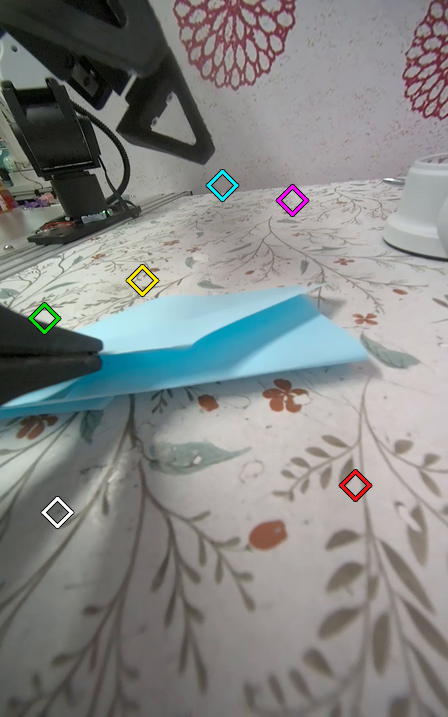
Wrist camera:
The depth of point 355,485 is 7 centimetres.
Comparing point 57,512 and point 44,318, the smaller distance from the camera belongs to point 57,512.
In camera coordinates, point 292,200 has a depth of 40 centimetres.
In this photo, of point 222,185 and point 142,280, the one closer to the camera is point 142,280.
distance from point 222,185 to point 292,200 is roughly 29 centimetres
